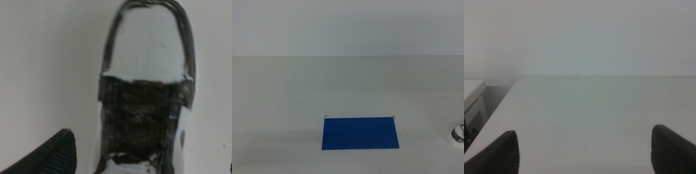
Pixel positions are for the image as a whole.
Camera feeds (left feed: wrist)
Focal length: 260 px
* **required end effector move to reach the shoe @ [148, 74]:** Left: 0.2 cm, up: 3.2 cm and forward: 1.5 cm.
